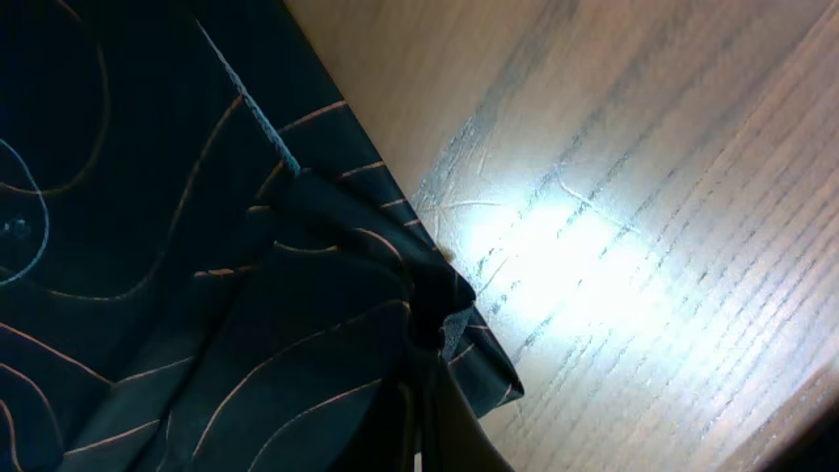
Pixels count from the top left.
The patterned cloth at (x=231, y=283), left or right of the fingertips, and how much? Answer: 1.8in to the left
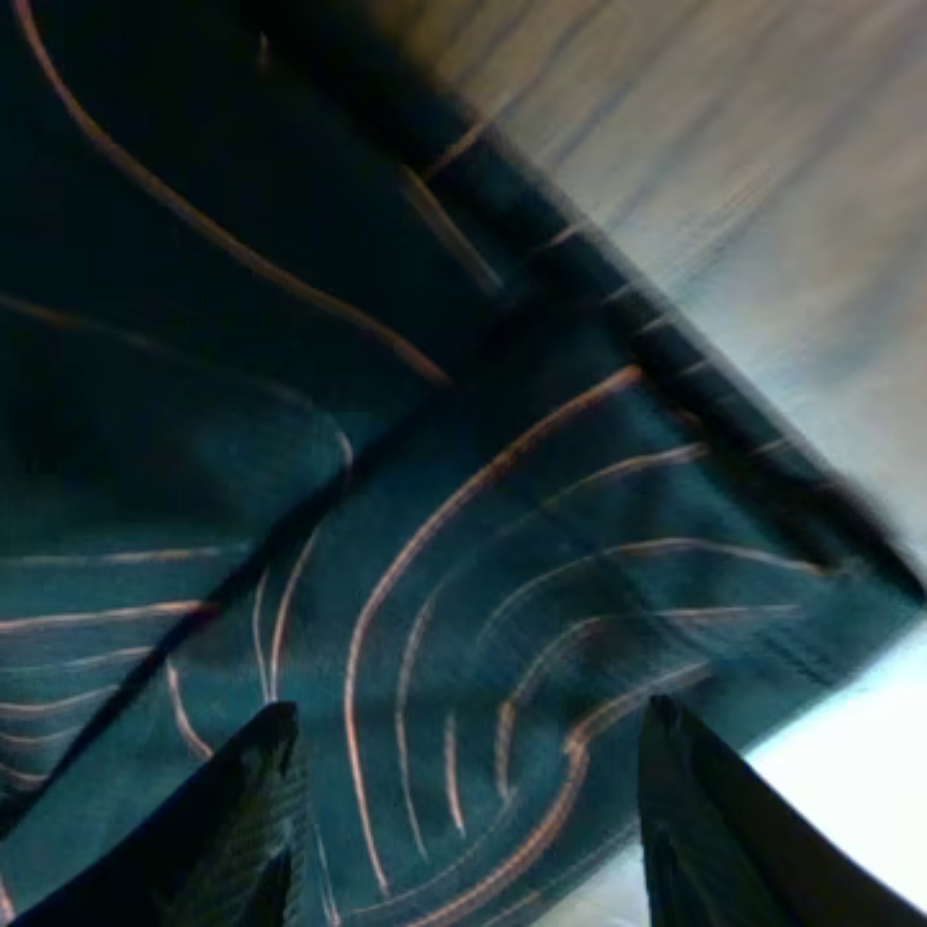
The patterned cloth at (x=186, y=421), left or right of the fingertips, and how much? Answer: 1.4in to the left
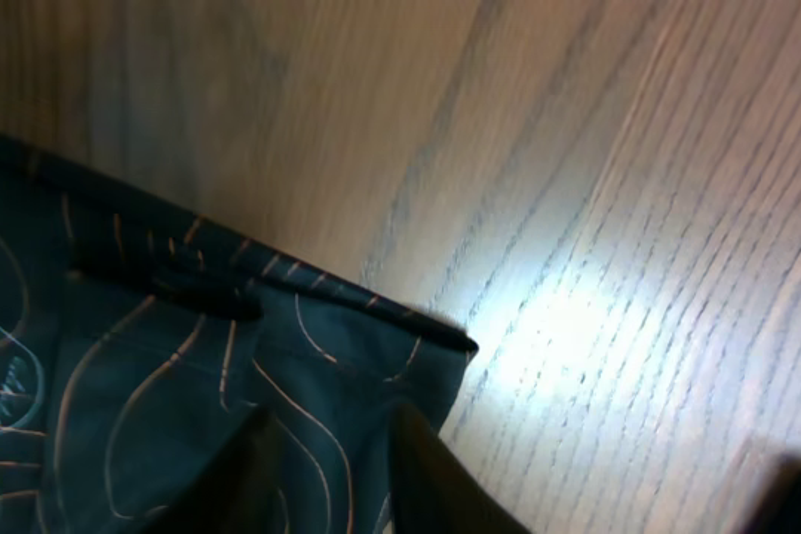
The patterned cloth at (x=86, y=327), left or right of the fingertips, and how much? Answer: 2.9in to the left
